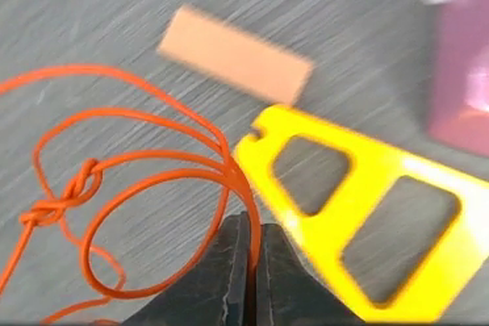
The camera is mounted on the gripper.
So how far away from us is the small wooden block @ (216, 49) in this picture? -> I'd estimate 28 centimetres.
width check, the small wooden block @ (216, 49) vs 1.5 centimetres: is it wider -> Yep.
